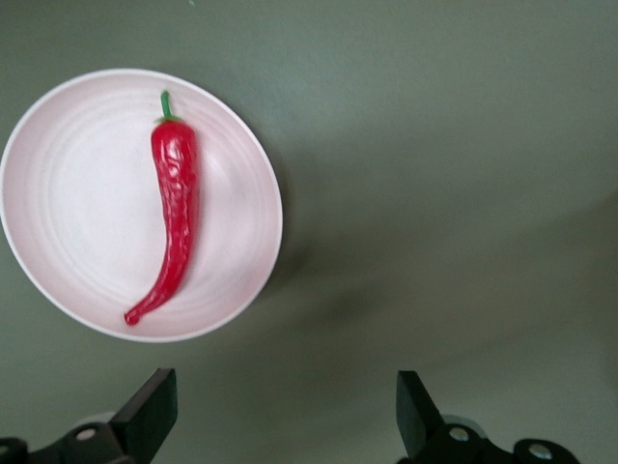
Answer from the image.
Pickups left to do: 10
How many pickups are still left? 10 pickups
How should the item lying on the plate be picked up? Gently, around its middle, without squeezing hard
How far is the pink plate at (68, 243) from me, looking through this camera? 287 mm
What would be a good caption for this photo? A red chili pepper rests on a pale pink plate.
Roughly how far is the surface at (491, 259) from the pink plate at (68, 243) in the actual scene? 342 mm
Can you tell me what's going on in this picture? A wrinkled red chili with a green stem lies on a round, pale pink plate on a grey-green surface, with two black gripper fingers at the bottom edge.
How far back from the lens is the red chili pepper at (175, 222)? 267 mm
